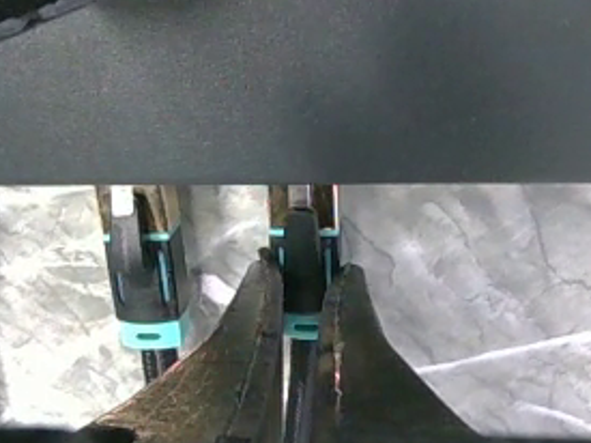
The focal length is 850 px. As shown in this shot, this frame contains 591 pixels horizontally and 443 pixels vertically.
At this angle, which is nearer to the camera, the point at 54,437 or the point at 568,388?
the point at 54,437

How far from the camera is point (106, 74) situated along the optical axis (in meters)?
0.121

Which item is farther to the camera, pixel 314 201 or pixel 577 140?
pixel 314 201

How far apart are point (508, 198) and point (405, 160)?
1.46 inches

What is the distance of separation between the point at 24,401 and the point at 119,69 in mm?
90

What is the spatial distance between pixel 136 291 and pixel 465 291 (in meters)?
0.060

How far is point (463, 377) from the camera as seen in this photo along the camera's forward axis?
166mm

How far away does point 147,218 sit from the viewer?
144 mm

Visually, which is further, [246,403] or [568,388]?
[568,388]

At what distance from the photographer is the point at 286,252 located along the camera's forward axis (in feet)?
0.454

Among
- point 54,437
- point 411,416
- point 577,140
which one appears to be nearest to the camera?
point 54,437

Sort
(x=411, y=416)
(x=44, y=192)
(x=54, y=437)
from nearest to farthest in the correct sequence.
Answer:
(x=54, y=437)
(x=411, y=416)
(x=44, y=192)

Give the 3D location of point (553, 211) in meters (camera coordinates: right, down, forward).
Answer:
(0.046, -0.002, 0.150)

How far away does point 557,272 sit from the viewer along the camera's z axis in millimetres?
155

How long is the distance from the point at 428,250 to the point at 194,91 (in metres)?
0.058

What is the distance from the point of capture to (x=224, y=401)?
0.284 ft

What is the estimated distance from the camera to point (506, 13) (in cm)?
11.1

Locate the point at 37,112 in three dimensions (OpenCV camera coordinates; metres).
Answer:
(-0.038, -0.016, 0.125)

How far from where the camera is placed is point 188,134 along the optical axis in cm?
12.4

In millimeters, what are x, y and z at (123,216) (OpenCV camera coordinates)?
(-28, -1, 142)

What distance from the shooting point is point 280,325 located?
0.111 meters

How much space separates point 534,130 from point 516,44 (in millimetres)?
13
